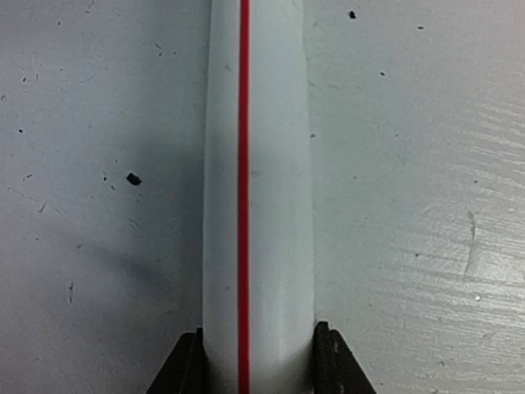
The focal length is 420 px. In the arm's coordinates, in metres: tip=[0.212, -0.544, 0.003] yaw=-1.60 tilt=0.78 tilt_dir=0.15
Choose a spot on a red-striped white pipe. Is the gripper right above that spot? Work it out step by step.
Red-striped white pipe: pixel (257, 323)
Where the gripper would land: (266, 346)
Offset right in the picture ≈ 0.000 m
Offset up in the picture ≈ 0.008 m
Picture right, in the arm's axes = (cos(yaw), sin(yaw)) = (cos(-1.60), sin(-1.60)) = (-0.029, -1.000)
Picture up, in the arm's axes = (-sin(yaw), cos(yaw)) = (1.000, -0.029)
Move = offset right · picture right + offset up · picture up = 0.000 · (-0.029, -1.000) + 0.008 · (1.000, -0.029) = (0.008, 0.000) m
New position = tip + move = (0.212, -0.544) + (0.008, 0.000) = (0.220, -0.544) m
Length of the move = √(0.008² + 0.000²) = 0.008 m
Lined up (within 0.02 m)? 0.008 < 0.02, so yes
